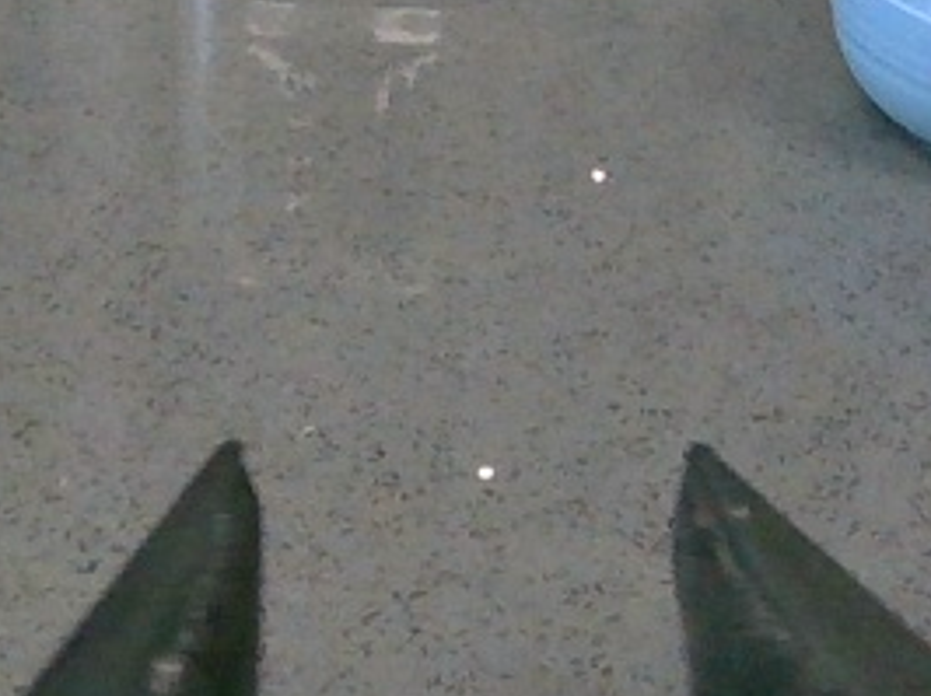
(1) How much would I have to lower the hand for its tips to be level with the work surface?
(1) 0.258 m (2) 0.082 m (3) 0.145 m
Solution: (3) 0.145 m
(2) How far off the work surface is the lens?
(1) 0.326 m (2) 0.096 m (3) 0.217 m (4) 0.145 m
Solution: (3) 0.217 m
